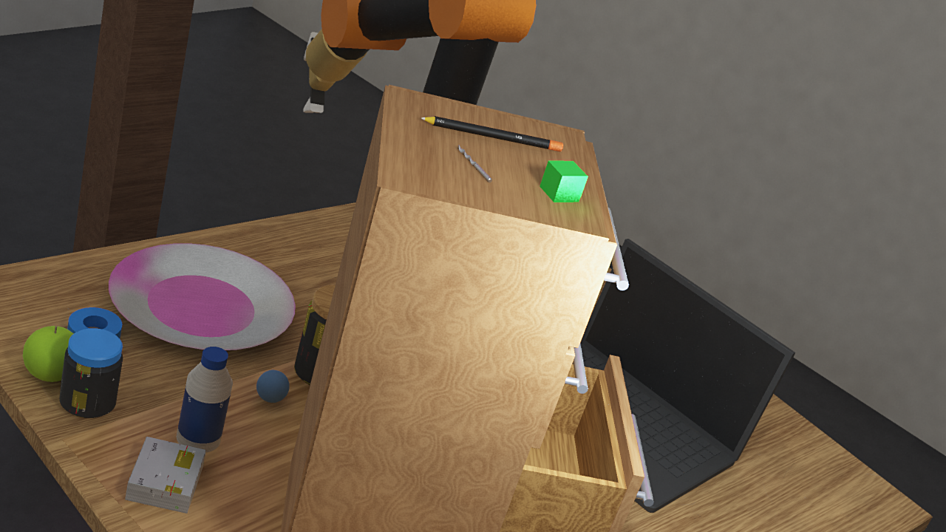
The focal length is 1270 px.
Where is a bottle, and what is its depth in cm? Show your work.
Location: (205, 401)
Edges: (184, 393), (229, 402)
Apparent span = sqrt((229 - 184)^2 + (402 - 393)^2) = 46 px
Real span ≈ 5.4 cm
Distance from the camera = focal length * real span / apparent span = 1270 * 5.4 / 46 = 149.1 cm
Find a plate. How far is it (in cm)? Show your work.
Location: (202, 296)
Edges: (108, 281), (294, 312)
Apparent span = sqrt((294 - 108)^2 + (312 - 281)^2) = 189 px
Real span ≈ 26.0 cm
Distance from the camera = focal length * real span / apparent span = 1270 * 26.0 / 189 = 174.7 cm
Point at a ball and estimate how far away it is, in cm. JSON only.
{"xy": [273, 386], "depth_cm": 164.5}
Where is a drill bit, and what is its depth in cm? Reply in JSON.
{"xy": [475, 165], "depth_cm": 121.0}
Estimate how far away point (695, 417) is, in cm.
185.3
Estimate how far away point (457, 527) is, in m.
1.343
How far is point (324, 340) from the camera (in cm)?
143.4
